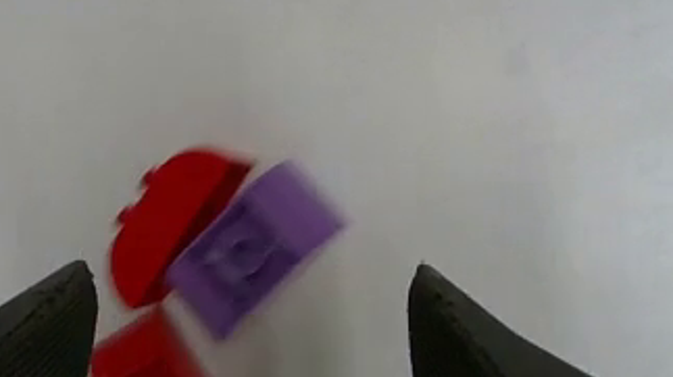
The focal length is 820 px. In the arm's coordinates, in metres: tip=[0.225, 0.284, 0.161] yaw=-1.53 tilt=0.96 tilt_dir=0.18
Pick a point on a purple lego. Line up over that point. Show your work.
Purple lego: at (257, 242)
Going straight down, the gripper lands at: (348, 265)
Offset right in the image: about -0.029 m
Offset up in the image: about 0.007 m
Image right, in the arm's axes = (cos(yaw), sin(yaw)) = (cos(-1.53), sin(-1.53)) = (0.041, -0.999)
Image up, in the arm's axes = (-sin(yaw), cos(yaw)) = (0.999, 0.041)
Move = offset right * image right + offset up * image up = -0.029 * (0.041, -0.999) + 0.007 * (0.999, 0.041) = (0.006, 0.029) m
New position = tip + move = (0.225, 0.284) + (0.006, 0.029) = (0.231, 0.313) m
Distance to move = sqrt(0.006^2 + 0.029^2) = 0.030 m
Lined up already (within 0.02 m)? 0.030 >= 0.02, so no
